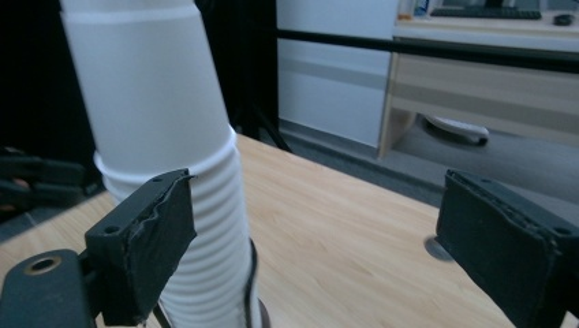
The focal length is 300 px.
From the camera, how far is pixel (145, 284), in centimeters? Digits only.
6.7
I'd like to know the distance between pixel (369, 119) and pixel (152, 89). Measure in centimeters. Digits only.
154.1
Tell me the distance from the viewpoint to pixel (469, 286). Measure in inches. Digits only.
14.7
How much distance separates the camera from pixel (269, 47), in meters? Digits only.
1.577
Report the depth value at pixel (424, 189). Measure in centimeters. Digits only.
142.5
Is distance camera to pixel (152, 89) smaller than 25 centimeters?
Yep.
